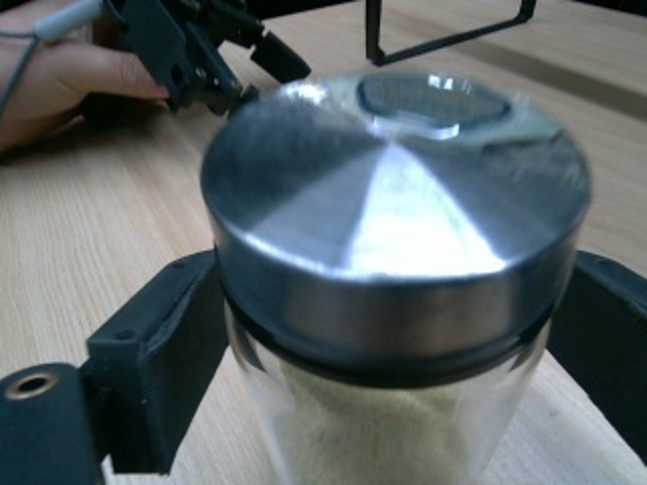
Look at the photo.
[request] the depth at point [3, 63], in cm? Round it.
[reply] 20 cm
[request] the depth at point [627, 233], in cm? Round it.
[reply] 15 cm
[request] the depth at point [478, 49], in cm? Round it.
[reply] 31 cm
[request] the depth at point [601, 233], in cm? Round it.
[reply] 15 cm
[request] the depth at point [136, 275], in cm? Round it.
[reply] 15 cm
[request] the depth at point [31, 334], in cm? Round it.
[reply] 13 cm
